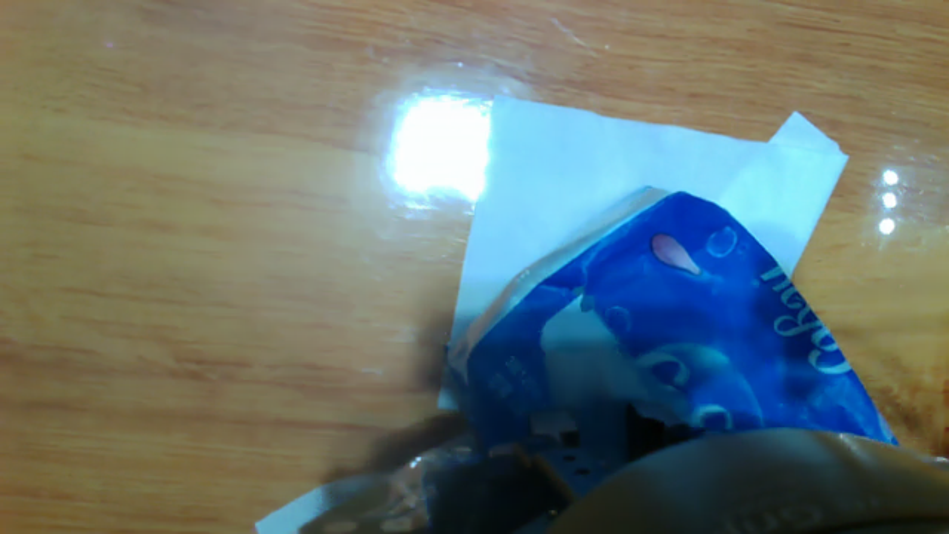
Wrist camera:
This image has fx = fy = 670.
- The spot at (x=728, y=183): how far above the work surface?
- 0 millimeters.
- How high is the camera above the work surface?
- 246 millimeters.
